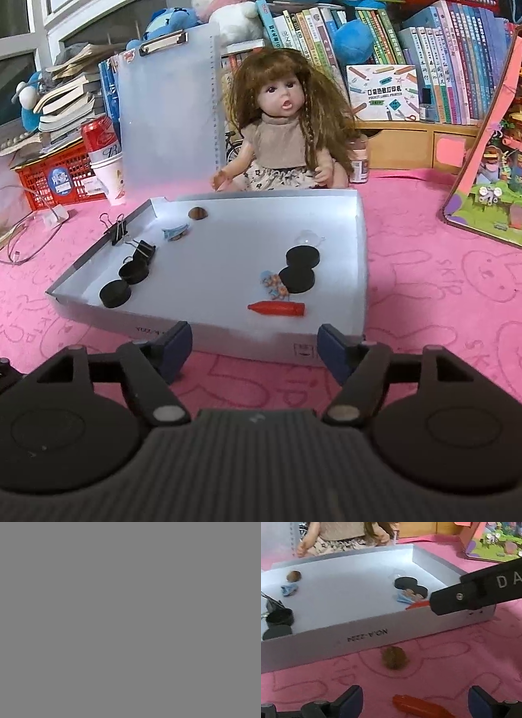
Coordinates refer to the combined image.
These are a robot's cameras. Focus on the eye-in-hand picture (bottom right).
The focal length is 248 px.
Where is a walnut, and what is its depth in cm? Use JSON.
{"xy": [395, 657], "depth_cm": 20.5}
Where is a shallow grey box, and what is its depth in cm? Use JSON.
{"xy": [325, 636], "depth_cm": 19.8}
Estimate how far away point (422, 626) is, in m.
0.241
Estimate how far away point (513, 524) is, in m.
0.449
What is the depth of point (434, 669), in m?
0.213
